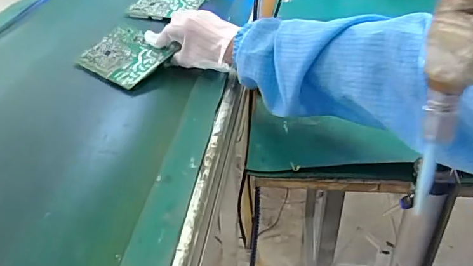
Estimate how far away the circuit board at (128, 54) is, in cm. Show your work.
Opposite edges: (76, 63), (179, 46)
True size ≈ 15.0 cm
Size in pixels = √((179 − 76)² + (63 − 46)²) = 104 px
Focal length ≈ 400 px
Depth = focal length × true size / size in pixels = 400 × 15.0 / 104 = 57.7 cm
